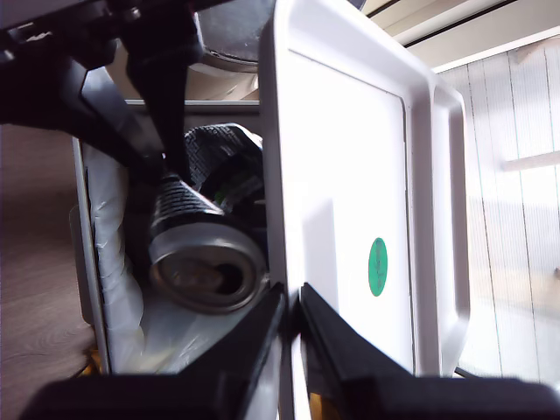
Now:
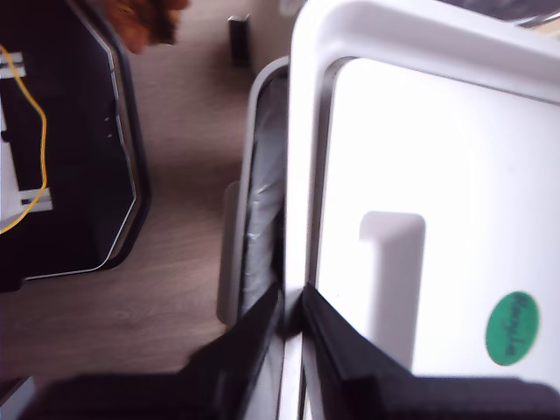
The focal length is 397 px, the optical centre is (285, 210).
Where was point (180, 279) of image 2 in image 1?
[27, 317]
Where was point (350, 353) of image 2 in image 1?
on the gripper
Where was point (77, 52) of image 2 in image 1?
out of view
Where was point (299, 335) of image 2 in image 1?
moved
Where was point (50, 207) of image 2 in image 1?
out of view
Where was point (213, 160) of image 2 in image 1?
[54, 187]
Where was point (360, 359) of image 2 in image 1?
on the gripper
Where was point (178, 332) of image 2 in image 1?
[29, 374]
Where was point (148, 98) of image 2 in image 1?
out of view
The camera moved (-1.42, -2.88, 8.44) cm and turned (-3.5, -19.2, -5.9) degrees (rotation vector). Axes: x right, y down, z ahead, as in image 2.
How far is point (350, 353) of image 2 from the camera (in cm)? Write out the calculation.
Same point in image 1: it moves with the camera, so can't triangulate
Depth by eye ≈ 8.6 cm
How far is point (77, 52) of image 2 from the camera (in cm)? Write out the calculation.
Same point in image 1: out of view, so can't triangulate
Depth by eye ≈ 71.0 cm
